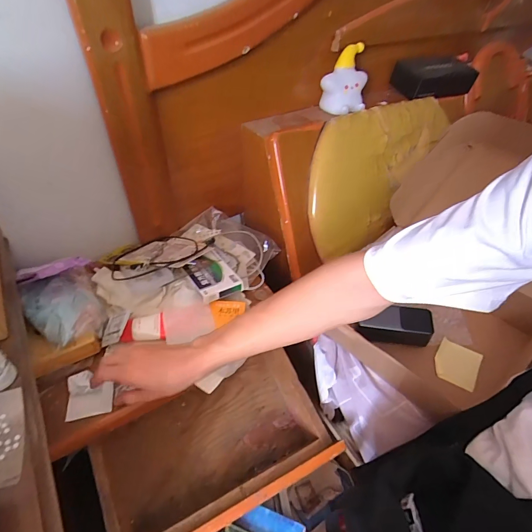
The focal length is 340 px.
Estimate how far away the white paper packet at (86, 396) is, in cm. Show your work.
Edges: (88, 370), (88, 418)
Actual size ≈ 6.9 cm
Size in the image = 418 − 370 = 48 px
Depth = focal length × actual size ÷ size in the image = 340 × 6.9 ÷ 48 = 48.9 cm
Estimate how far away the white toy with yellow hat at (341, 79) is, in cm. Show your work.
Edges: (348, 44), (345, 114)
Actual size ≈ 14.8 cm
Size in the image = √((348 − 345)² + (114 − 44)²) = 70 px
Depth = focal length × actual size ÷ size in the image = 340 × 14.8 ÷ 70 = 71.9 cm
